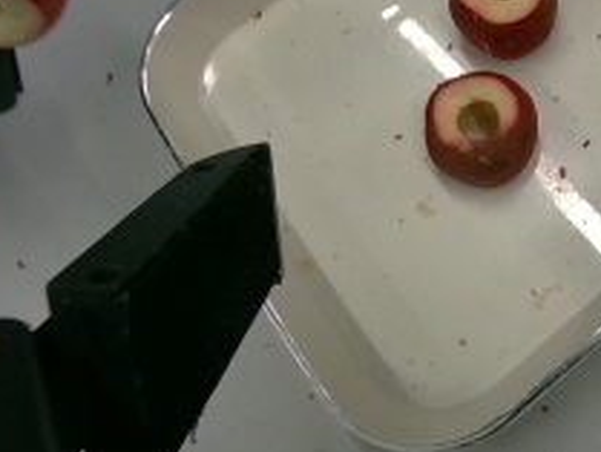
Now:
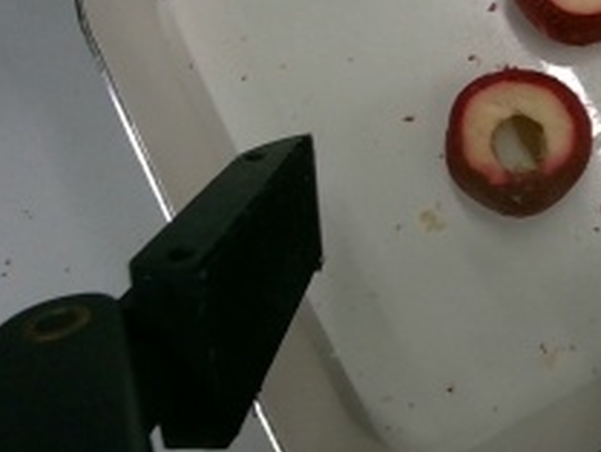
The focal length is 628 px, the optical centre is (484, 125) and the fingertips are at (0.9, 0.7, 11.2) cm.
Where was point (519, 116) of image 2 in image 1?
[475, 104]
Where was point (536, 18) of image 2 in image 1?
[480, 41]
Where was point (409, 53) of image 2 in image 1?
[392, 91]
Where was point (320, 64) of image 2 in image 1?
[325, 113]
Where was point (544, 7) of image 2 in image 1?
[481, 25]
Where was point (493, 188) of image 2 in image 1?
[464, 156]
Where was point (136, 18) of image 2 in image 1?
[185, 105]
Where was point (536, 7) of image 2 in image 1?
[475, 28]
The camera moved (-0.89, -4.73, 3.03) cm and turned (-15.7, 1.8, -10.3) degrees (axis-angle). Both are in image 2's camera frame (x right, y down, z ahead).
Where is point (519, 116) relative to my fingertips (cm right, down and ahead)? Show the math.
Same point in image 1: (475, 104)
Lens distortion: small
Without the rotation = (475, 104) rotated by (15.7, -1.8, 10.3) degrees = (474, -77)
Shift in y = -77 - 116 = -193 px
Pixels from centre = -77 - 125 = -202 px
Depth = (focal length · move down - pixels from centre · move ahead) / shift = (628 · (-4.73) - (-202) · 3.03) / (-193) = (-2970.44 - (-612.06)) / (-193) = -2358.38 / (-193) = 12.2 cm
Right of the camera = (x - centre x) · depth / focal length = (519 - 484) · 12.2 / 628 = 0.7 cm
Down from the camera = (y - centre y) · depth / focal length = (116 - 125) · 12.2 / 628 = -0.2 cm
Offset = (right, down, depth) - fingertips = (0.7, -0.2, 12.2) - (0.9, 0.7, 11.2) = (-0.2, -0.9, 1.0) cm
Between the fingers? maybe
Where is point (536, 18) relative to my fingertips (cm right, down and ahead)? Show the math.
Same point in image 1: (480, 41)
Lens distortion: small
Without the rotation = (480, 41) rotated by (15.7, -1.8, 10.3) degrees = (492, -146)
Shift in y = -146 - 18 = -164 px
Pixels from centre = -146 - 125 = -271 px
Depth = (focal length · move down - pixels from centre · move ahead) / shift = (628 · (-4.73) - (-271) · 3.03) / (-164) = (-2970.44 - (-821.13)) / (-164) = -2149.31 / (-164) = 13.1 cm
Right of the camera = (x - centre x) · depth / focal length = (536 - 484) · 13.1 / 628 = 1.1 cm
Down from the camera = (y - centre y) · depth / focal length = (18 - 125) · 13.1 / 628 = -2.2 cm
Offset = (right, down, depth) - fingertips = (1.1, -2.2, 13.1) - (0.9, 0.7, 11.2) = (0.2, -2.9, 1.9) cm
Between the fingers? no
